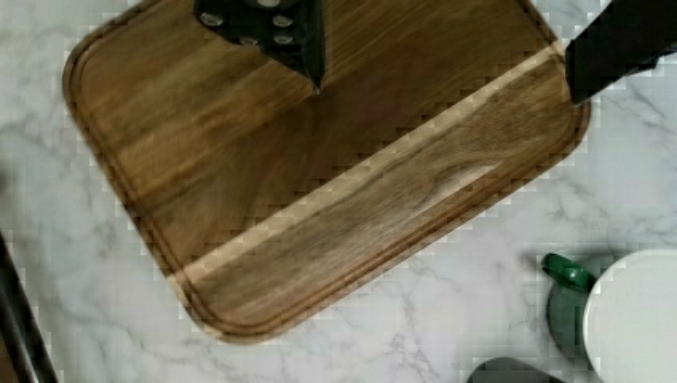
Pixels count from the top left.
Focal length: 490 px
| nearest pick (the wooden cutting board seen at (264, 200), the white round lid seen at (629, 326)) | The white round lid |
